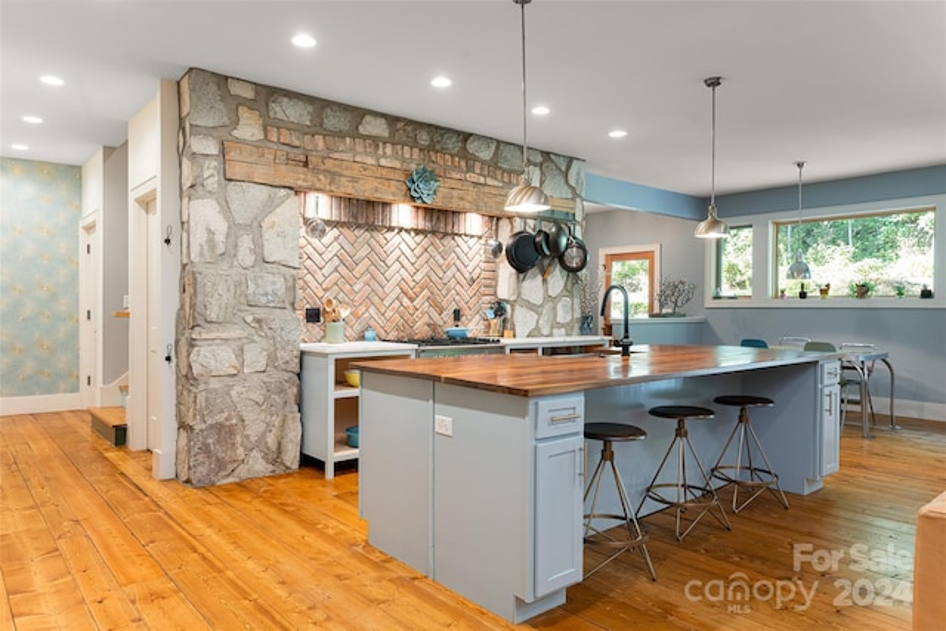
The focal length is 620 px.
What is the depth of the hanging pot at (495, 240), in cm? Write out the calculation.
Edges: (491, 217), (495, 259)
Real size ≈ 39.0 cm
Size in pixels = √((495 - 491)² + (259 - 217)²) = 42 px
Depth = focal length × real size / size in pixels = 620 × 39.0 / 42 = 575.7 cm
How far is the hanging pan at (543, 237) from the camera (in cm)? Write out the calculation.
Edges: (541, 220), (544, 258)
Real size ≈ 35.1 cm
Size in pixels = √((544 - 541)² + (258 - 220)²) = 38 px
Depth = focal length × real size / size in pixels = 620 × 35.1 / 38 = 572.7 cm
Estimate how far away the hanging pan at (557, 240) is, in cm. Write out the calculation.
Edges: (561, 224), (555, 257)
Real size ≈ 32.1 cm
Size in pixels = √((561 - 555)² + (257 - 224)²) = 34 px
Depth = focal length × real size / size in pixels = 620 × 32.1 / 34 = 585.4 cm
